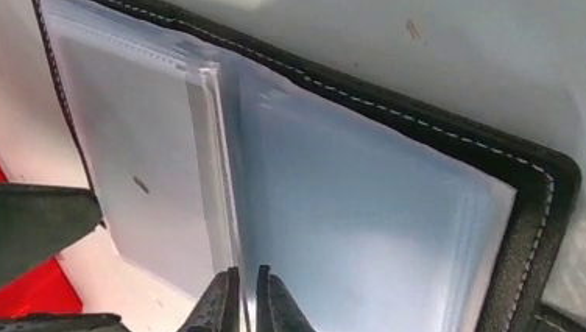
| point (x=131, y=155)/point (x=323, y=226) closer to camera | point (x=323, y=226) |
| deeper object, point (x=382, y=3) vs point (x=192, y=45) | point (x=192, y=45) |
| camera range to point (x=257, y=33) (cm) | 15.8 |
